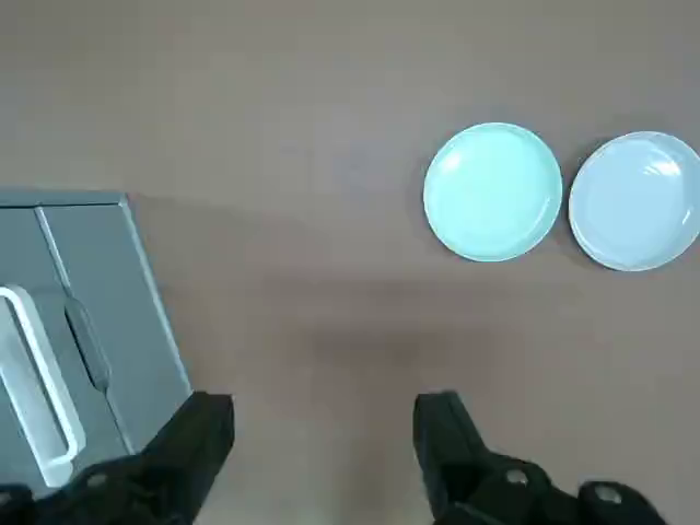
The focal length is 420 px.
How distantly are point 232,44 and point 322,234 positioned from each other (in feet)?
0.93

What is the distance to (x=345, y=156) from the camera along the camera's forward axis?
1.915 feet

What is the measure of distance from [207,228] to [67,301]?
205 mm

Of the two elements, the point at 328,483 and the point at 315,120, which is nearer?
the point at 315,120

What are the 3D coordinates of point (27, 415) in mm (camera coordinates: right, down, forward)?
(-283, 129, 365)

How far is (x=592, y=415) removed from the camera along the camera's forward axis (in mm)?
625

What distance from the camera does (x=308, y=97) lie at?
1.883 feet

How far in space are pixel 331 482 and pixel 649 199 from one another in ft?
2.03

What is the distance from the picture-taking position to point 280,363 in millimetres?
630

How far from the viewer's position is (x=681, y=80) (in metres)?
0.55

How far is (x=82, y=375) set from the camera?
44.3 centimetres

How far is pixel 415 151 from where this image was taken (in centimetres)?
57.9

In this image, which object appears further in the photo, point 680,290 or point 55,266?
point 680,290

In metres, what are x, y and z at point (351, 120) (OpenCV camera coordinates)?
(-0.002, -0.200, 0.576)

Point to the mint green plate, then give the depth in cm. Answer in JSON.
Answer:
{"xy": [492, 194], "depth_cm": 58.2}

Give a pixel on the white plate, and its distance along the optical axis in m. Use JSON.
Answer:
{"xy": [634, 201], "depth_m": 0.576}

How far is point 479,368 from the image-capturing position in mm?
620

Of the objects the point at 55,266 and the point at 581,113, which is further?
the point at 581,113

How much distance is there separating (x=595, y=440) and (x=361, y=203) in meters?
0.50
